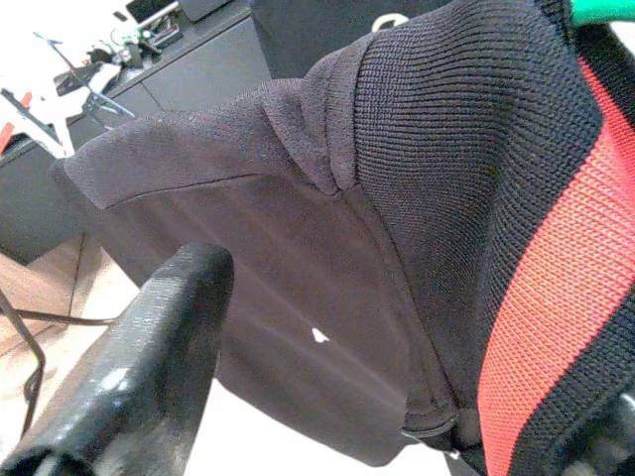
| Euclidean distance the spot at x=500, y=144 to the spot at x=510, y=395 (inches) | 1.6 |
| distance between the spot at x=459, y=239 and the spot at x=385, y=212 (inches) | 0.7 |
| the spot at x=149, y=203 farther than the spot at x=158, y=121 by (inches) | 1.1 |
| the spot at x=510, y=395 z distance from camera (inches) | 2.6 |
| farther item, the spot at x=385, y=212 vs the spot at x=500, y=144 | spot at x=385, y=212 |
